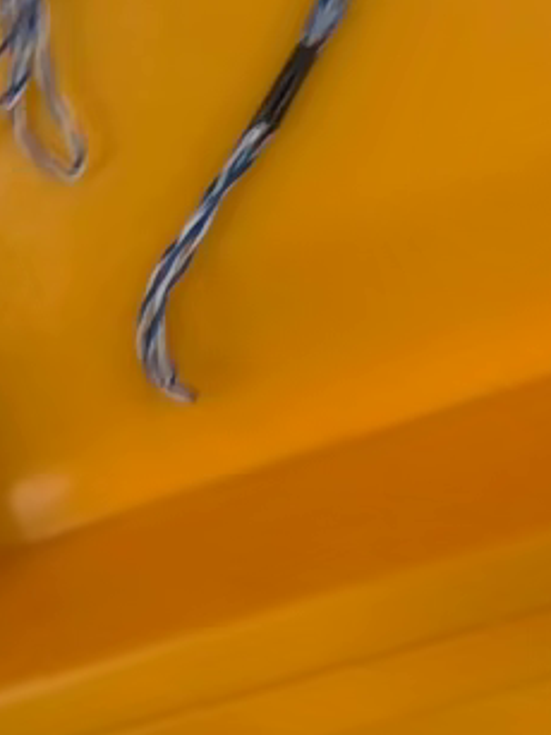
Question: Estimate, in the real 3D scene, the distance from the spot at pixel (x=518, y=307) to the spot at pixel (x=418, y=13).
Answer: Close to 6.6 cm.

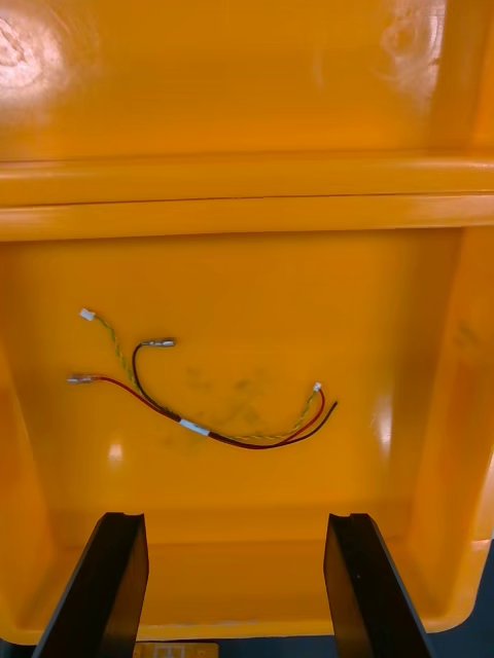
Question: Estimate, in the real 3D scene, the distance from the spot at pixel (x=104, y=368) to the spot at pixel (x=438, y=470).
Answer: Close to 25.0 cm.

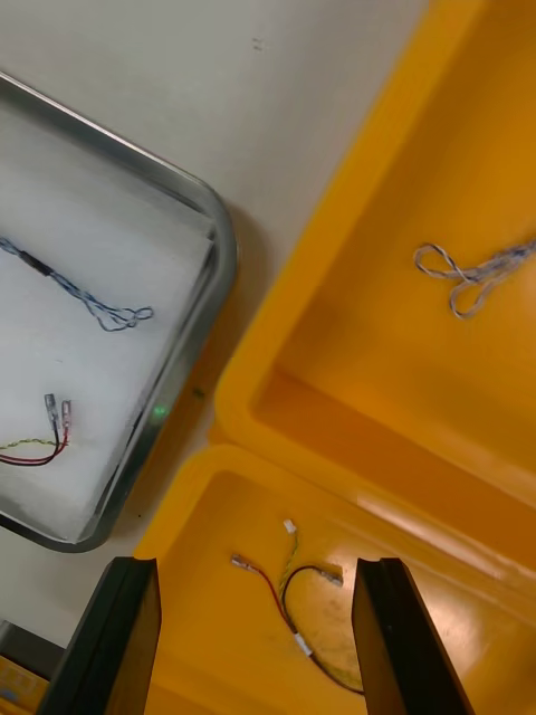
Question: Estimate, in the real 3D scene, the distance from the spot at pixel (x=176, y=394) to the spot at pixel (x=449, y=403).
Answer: Close to 15.8 cm.

